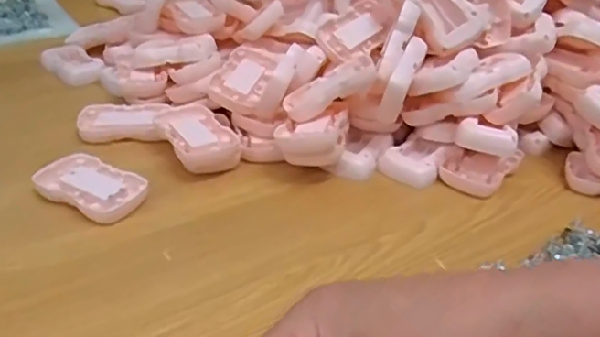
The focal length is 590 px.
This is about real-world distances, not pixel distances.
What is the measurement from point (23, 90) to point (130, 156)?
0.207 metres

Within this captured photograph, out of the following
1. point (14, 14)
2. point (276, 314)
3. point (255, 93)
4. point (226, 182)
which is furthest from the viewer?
point (14, 14)

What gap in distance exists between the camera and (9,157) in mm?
559

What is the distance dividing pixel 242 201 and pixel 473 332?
30.2cm

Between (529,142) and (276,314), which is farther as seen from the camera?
(529,142)

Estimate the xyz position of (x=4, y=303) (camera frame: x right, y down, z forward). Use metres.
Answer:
(-0.197, 0.090, 0.391)

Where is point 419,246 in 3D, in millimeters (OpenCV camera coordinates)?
(95, 62, 470)

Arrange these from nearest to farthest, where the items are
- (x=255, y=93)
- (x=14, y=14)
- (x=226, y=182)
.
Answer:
(x=226, y=182), (x=255, y=93), (x=14, y=14)

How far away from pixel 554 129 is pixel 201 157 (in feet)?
1.205

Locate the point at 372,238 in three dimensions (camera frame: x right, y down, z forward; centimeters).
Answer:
(5.8, 5.6, 47.4)

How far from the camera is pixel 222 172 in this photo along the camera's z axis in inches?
21.37

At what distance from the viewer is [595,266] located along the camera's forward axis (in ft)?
0.798

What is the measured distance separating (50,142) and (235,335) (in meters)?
0.318

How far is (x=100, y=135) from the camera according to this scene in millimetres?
574

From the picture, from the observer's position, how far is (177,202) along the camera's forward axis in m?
0.494

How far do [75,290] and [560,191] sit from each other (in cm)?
43.2

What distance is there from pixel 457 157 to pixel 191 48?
0.980ft

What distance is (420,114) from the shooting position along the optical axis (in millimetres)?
567

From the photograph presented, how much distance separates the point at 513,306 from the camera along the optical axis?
0.746ft

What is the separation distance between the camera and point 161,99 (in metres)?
0.624

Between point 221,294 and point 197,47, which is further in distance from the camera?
point 197,47

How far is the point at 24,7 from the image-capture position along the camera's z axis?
0.860 metres

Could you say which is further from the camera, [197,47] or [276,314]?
[197,47]
